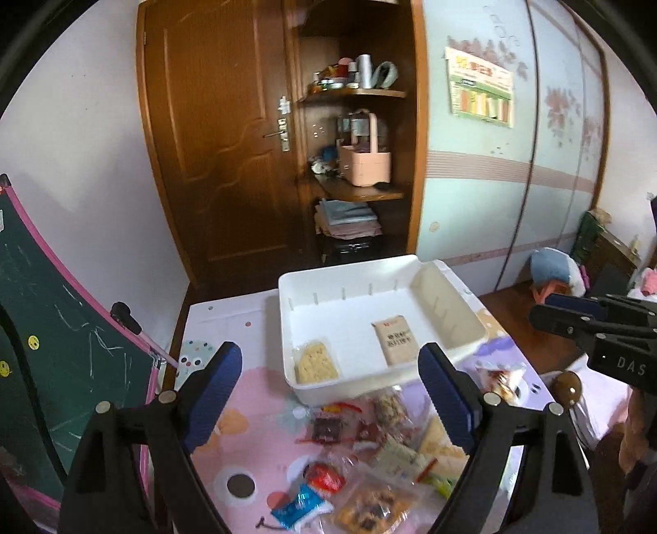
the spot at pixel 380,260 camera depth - 19.9 inches
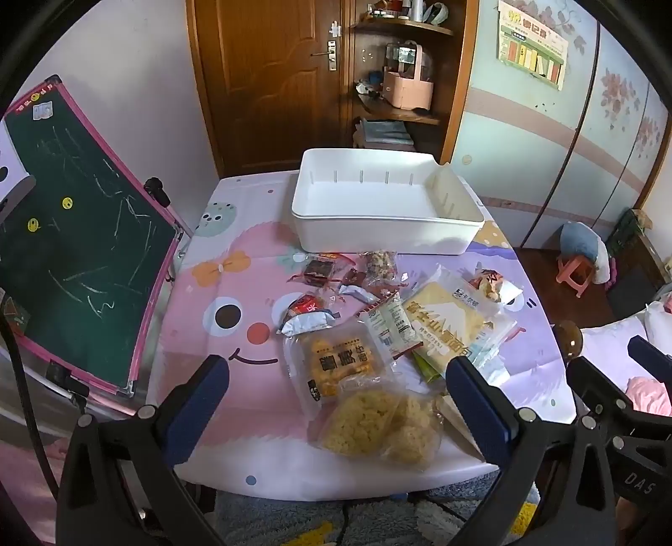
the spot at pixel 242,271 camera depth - 16.3 inches
